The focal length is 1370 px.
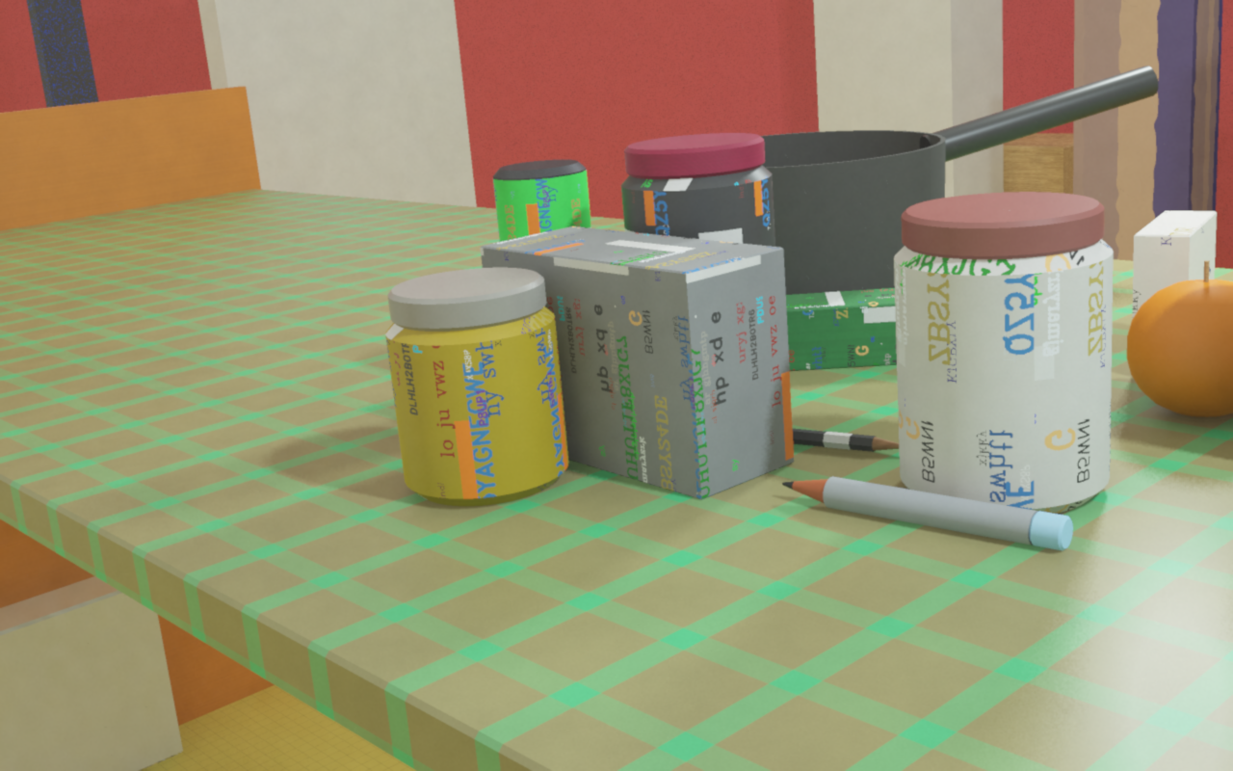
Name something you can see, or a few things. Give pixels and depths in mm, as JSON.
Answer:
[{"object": "marker", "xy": [941, 511], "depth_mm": 557}, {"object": "jar", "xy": [477, 385], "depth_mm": 615}]

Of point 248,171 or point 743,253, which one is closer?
point 743,253

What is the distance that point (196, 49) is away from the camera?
386.0 centimetres

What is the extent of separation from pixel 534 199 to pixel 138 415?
28.8 centimetres

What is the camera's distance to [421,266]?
1267mm

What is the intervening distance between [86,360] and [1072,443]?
2.375ft

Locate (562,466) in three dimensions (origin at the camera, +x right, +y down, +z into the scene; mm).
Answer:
(-26, 39, 653)

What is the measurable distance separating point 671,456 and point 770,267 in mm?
97

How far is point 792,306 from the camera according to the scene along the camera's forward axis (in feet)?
2.67

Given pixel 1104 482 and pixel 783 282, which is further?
pixel 783 282

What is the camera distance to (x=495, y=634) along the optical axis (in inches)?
19.81

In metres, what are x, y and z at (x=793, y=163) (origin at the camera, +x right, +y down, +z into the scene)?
(0.132, -0.165, 1.022)

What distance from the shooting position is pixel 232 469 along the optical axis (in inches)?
28.36

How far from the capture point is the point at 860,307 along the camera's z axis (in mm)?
802

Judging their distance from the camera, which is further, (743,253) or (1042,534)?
(743,253)

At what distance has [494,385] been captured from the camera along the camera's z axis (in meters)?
0.62

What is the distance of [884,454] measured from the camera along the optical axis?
0.66m

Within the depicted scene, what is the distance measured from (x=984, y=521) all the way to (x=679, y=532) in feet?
0.41
